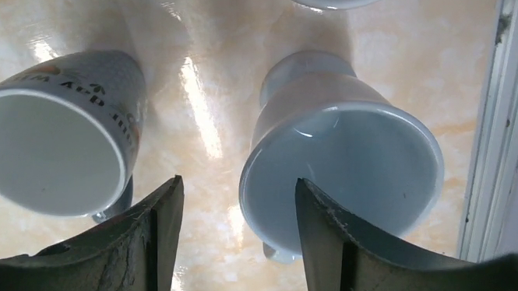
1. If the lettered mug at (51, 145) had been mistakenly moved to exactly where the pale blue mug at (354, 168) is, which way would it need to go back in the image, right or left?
left
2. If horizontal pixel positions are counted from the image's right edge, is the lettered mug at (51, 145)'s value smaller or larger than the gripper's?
larger
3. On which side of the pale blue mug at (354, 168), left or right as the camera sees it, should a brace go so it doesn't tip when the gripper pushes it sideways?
right
